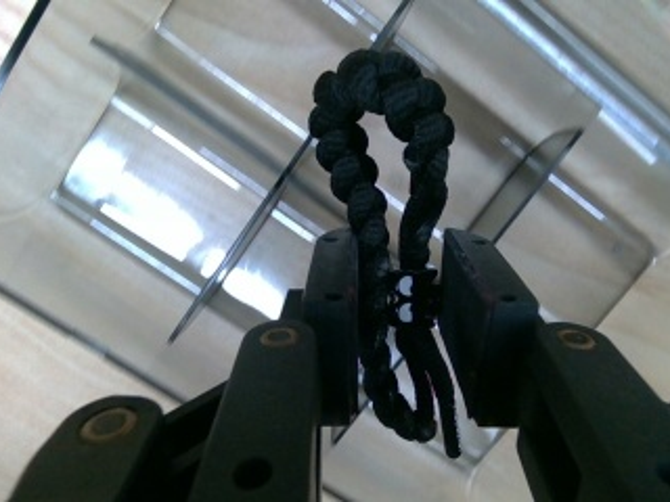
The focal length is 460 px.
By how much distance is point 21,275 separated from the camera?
0.528 ft

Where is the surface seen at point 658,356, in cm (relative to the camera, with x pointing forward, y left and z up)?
(15.9, -11.9, -3.9)

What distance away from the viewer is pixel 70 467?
5.1cm

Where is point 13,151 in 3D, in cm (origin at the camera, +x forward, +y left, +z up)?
(15.3, 10.3, 3.2)

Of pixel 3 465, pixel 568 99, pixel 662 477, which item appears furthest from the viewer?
pixel 3 465

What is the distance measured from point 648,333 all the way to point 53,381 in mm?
215

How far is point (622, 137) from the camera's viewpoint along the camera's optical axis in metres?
0.14

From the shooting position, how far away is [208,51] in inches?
5.67

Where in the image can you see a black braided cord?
(382, 157)

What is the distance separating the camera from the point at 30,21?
0.14 meters

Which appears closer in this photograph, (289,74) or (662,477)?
(662,477)

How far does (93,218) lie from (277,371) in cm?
12.1

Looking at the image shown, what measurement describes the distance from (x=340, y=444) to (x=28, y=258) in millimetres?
127

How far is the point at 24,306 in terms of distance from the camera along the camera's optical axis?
16.3 cm

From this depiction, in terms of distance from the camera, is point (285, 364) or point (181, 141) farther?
point (181, 141)

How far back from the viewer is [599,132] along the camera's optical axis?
14.4 centimetres

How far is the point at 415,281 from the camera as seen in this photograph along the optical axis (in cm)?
9.1

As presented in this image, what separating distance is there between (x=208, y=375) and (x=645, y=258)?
16.0 cm
